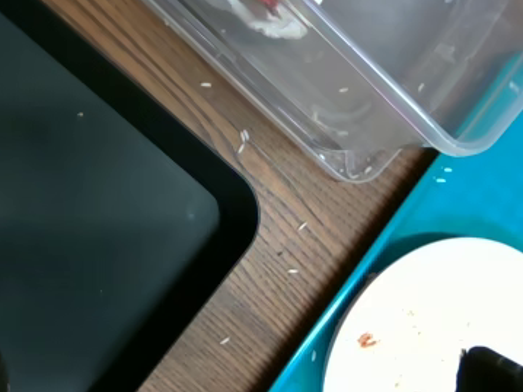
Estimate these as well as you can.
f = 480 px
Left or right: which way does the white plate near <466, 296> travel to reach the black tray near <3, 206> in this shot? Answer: left
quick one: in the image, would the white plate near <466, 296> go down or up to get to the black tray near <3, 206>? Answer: up
